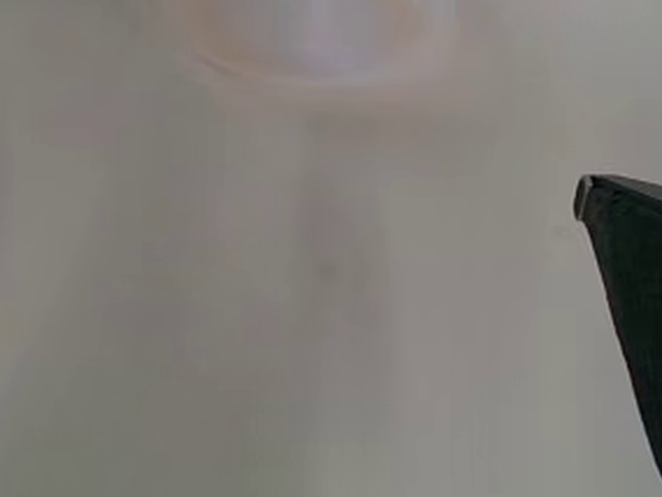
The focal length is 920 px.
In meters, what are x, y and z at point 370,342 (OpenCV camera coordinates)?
(0.008, 0.021, 0.210)

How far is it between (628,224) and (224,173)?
0.145 meters

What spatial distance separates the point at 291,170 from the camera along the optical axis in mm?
233

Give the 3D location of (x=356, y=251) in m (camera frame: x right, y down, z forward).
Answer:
(0.006, 0.000, 0.223)

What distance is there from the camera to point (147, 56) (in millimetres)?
247

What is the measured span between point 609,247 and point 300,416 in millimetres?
108

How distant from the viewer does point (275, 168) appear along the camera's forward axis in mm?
233

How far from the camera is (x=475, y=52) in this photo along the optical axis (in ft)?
0.887

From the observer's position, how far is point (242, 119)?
0.786 feet

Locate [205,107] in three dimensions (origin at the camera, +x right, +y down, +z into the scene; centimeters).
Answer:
(-3.3, -3.7, 23.9)

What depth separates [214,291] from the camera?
0.689 feet

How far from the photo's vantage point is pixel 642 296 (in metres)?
0.094

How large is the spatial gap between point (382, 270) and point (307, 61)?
6.9 cm

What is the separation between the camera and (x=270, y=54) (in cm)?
25.5

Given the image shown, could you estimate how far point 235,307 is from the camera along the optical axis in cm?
20.9
